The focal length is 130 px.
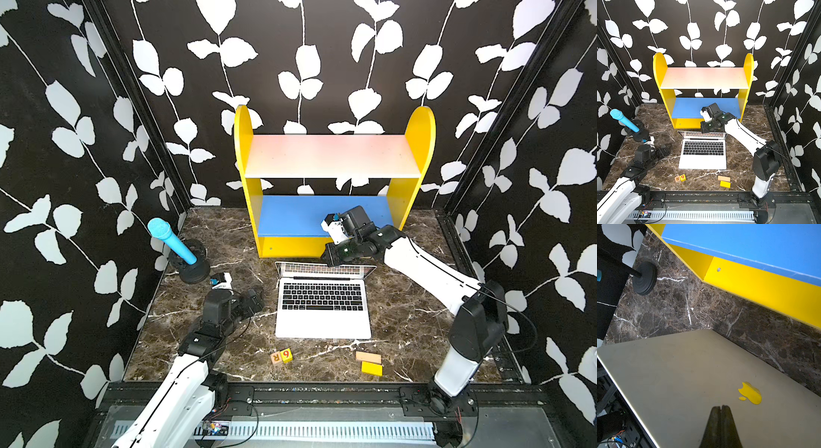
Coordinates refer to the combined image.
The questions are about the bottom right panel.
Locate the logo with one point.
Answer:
(751, 395)

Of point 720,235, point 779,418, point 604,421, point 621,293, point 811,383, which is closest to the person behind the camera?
point 779,418

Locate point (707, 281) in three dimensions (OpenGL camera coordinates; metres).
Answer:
(-0.002, 0.130, -0.325)

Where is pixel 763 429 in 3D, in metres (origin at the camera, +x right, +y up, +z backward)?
(0.049, -0.078, -0.108)

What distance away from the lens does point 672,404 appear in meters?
0.103

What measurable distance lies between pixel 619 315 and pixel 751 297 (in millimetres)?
504

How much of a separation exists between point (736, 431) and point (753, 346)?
21.4cm

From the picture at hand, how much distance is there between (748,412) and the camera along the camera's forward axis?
11.9 cm

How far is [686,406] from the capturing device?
10.5 centimetres

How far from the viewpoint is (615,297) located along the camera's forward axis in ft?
1.785

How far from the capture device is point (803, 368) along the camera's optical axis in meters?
0.214

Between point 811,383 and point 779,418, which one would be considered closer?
point 779,418

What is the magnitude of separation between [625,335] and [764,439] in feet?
1.730

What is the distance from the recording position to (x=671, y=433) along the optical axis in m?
0.084

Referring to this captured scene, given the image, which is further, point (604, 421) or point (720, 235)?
point (604, 421)

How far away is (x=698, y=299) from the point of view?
1.140 feet

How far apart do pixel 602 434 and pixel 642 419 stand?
1.352 ft

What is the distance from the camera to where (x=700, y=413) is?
10.2 centimetres
